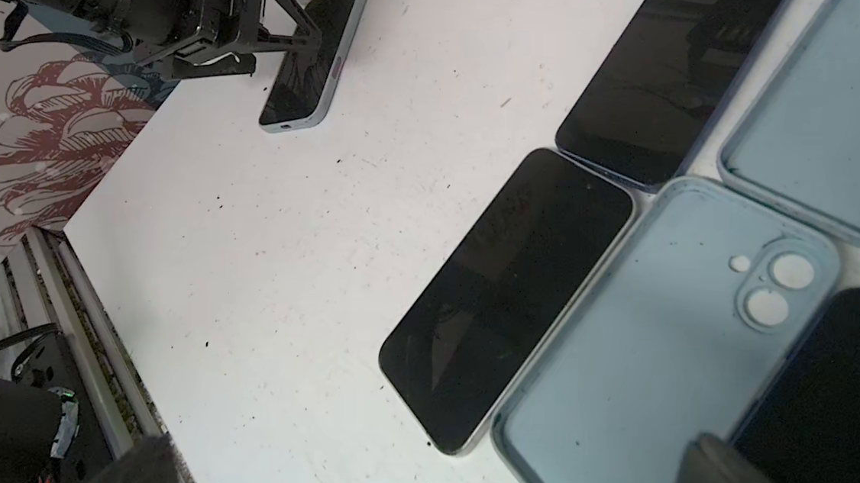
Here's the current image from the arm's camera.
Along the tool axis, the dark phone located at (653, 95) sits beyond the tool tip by 20 cm.
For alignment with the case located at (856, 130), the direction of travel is right.
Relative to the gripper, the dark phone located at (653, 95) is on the right.
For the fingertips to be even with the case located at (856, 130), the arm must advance 14 cm.
